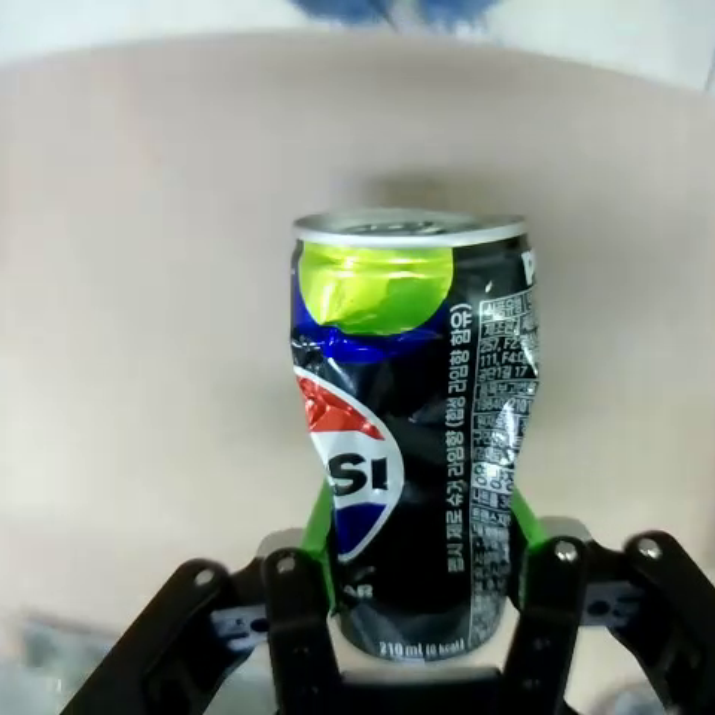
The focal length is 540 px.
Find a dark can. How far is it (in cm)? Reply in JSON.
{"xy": [416, 343], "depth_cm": 9.6}
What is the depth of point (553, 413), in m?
0.196
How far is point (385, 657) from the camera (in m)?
0.120
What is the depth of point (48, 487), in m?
0.221
